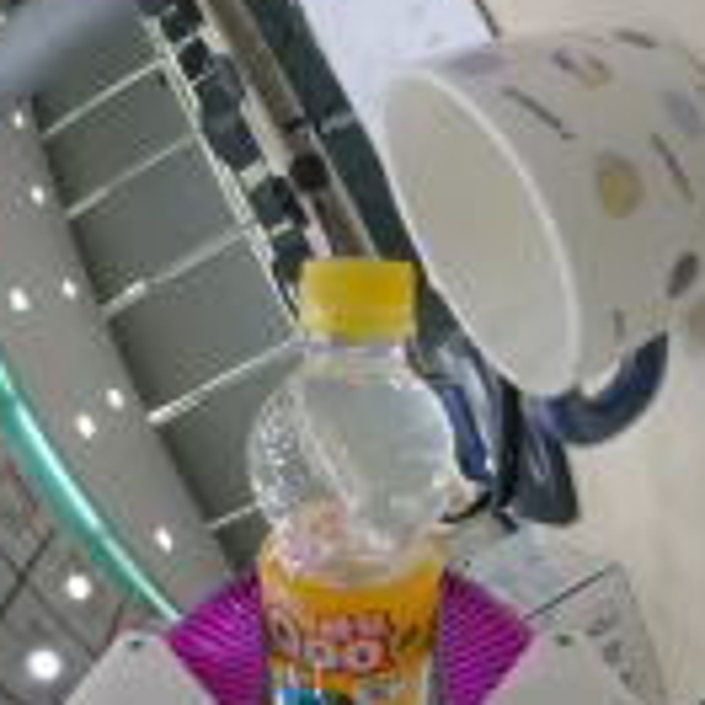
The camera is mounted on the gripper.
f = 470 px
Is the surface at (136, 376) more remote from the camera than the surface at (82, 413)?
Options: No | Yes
Yes
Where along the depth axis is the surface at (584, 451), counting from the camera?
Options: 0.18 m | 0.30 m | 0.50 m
0.30 m
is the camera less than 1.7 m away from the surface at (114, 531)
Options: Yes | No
No
